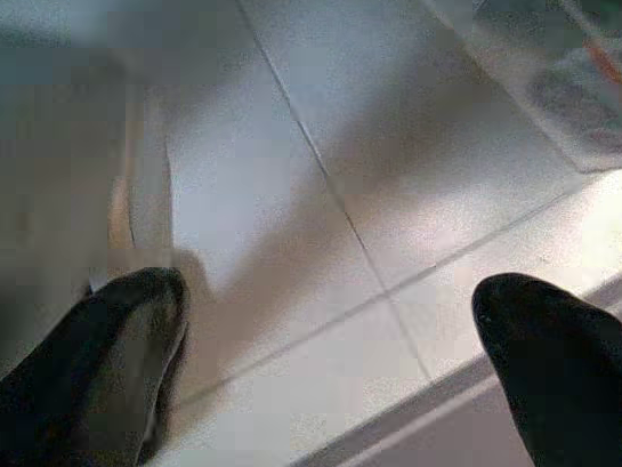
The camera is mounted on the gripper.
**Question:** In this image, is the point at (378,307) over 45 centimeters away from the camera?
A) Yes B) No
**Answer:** A

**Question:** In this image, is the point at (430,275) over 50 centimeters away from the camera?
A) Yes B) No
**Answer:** A

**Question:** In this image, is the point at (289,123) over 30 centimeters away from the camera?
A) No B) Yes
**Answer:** B

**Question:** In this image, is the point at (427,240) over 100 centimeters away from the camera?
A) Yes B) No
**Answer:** B

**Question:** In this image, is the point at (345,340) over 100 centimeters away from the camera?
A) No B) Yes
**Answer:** A

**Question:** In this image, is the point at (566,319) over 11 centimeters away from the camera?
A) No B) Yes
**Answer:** A

